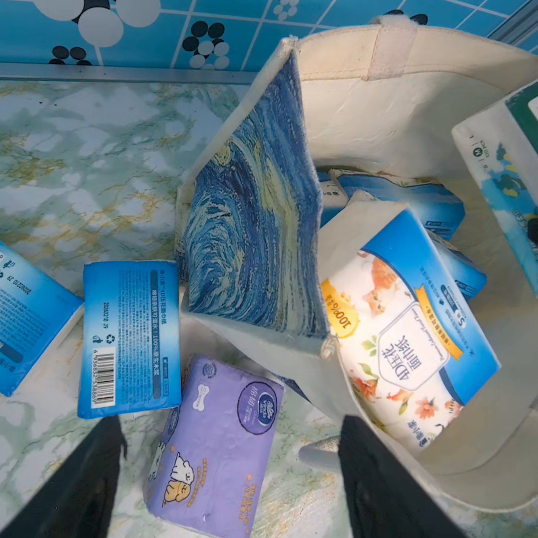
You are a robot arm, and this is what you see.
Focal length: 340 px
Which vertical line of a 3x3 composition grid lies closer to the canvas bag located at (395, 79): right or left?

Right.

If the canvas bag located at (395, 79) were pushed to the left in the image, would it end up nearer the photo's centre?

Yes.

